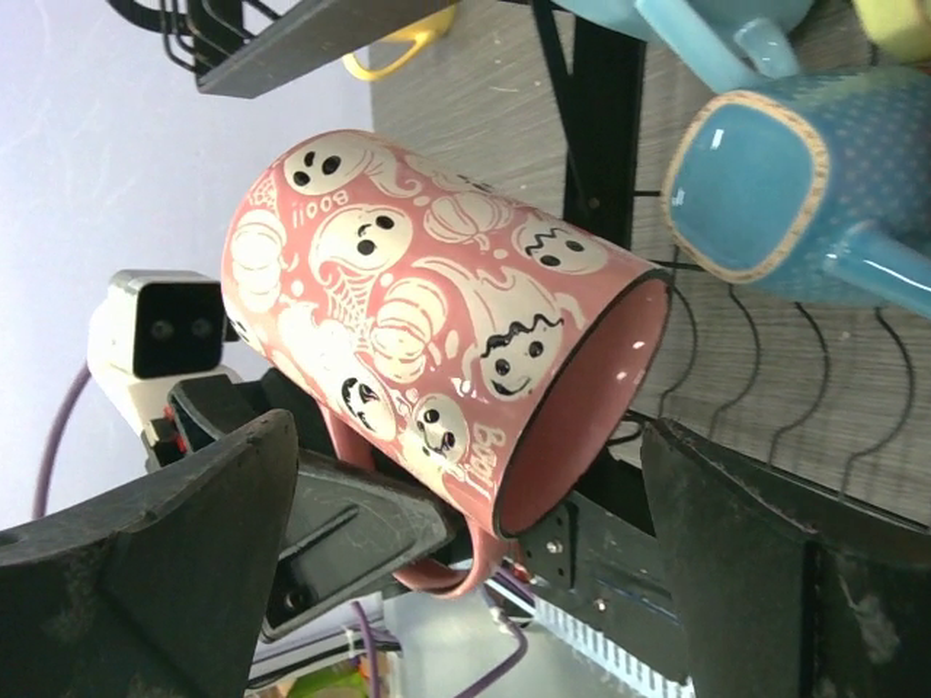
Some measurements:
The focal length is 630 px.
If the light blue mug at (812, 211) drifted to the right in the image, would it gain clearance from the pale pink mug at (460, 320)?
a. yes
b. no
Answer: a. yes
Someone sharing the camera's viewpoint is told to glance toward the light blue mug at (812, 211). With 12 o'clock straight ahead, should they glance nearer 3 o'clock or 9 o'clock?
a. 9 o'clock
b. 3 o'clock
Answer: b. 3 o'clock
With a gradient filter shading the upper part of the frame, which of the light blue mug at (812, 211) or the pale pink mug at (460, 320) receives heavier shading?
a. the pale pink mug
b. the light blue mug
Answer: b. the light blue mug
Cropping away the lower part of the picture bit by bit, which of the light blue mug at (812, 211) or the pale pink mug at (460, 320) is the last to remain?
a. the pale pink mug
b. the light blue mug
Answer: b. the light blue mug
